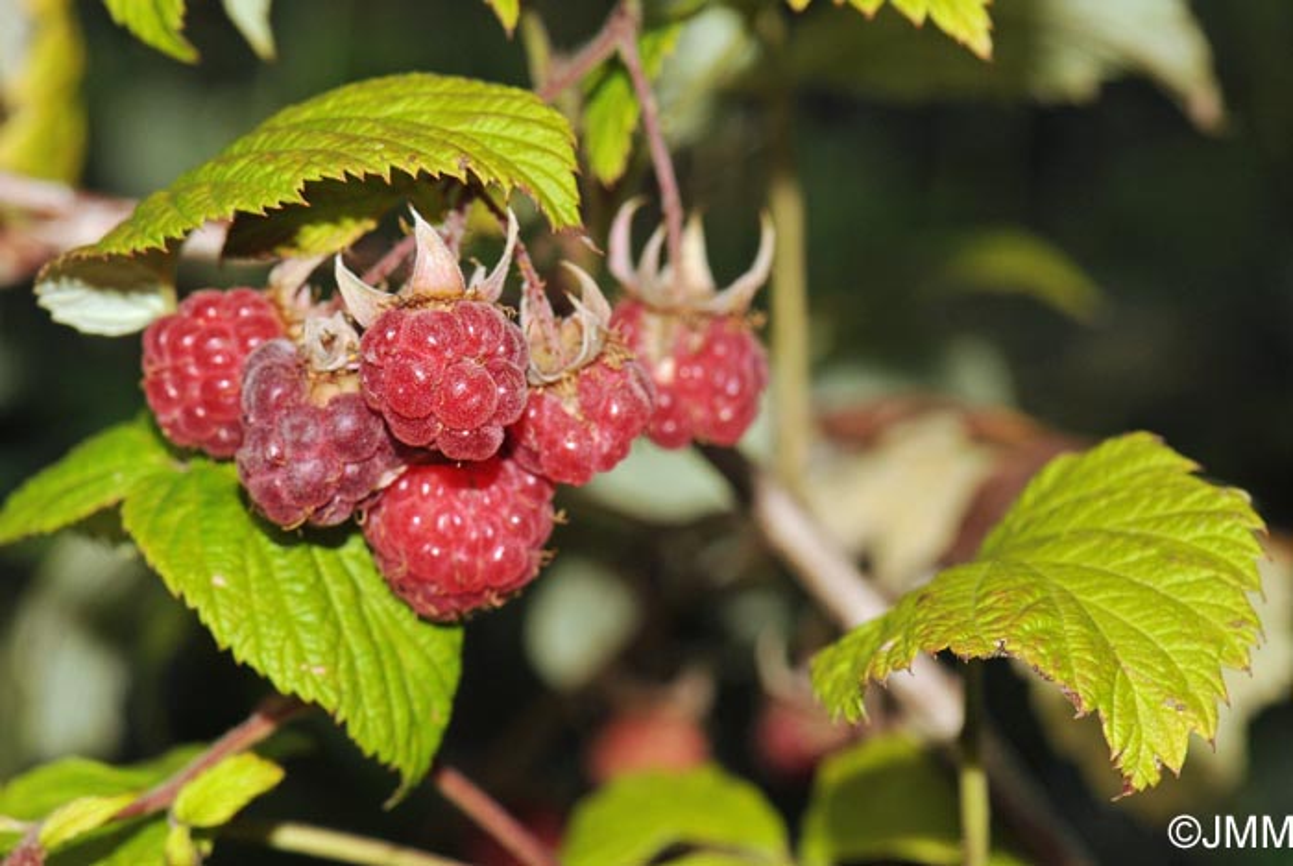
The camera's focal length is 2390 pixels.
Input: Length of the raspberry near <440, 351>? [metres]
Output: close to 0.02 metres
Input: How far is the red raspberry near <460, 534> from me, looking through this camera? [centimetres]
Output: Maybe 20 centimetres.
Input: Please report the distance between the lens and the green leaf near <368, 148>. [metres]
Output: Maybe 0.20 metres.
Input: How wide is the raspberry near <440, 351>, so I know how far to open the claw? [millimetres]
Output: That'd be about 13 millimetres.
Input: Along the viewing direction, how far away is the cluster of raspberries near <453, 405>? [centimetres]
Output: The cluster of raspberries near <453, 405> sits about 19 centimetres away.
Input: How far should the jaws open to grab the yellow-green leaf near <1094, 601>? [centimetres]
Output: Best guess: 4 centimetres.
